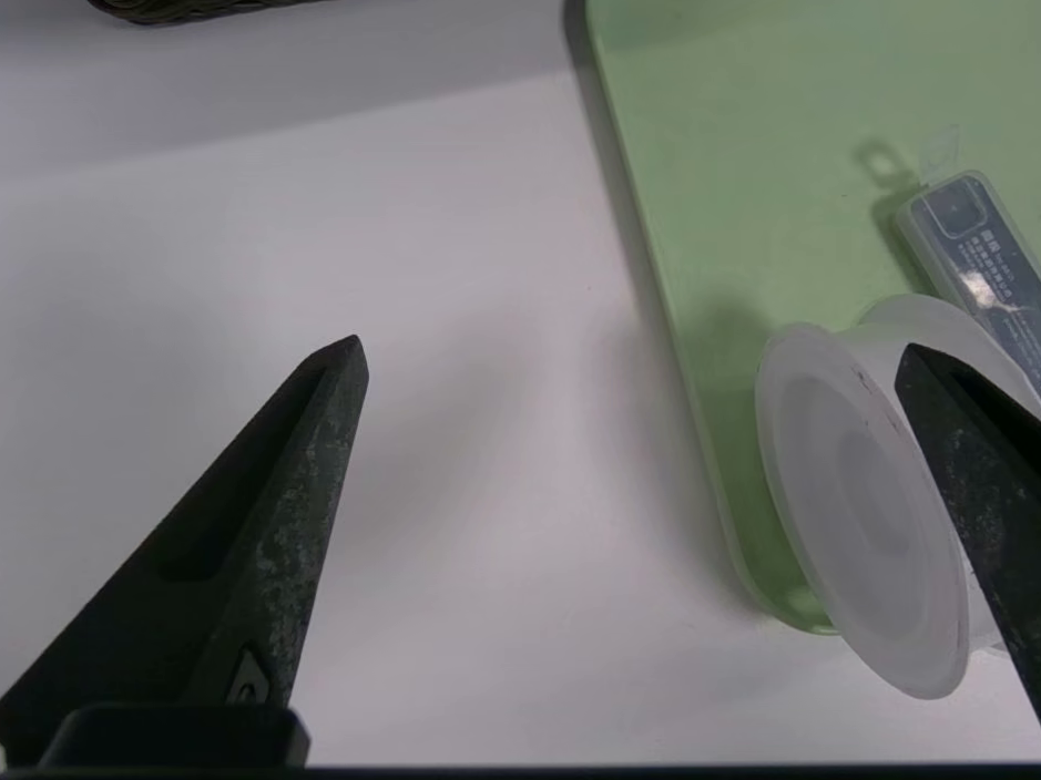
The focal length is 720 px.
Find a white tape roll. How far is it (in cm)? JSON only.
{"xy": [854, 490], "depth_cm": 21.0}
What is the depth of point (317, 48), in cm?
26.9
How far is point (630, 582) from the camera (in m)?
0.25
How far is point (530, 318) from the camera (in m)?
0.26
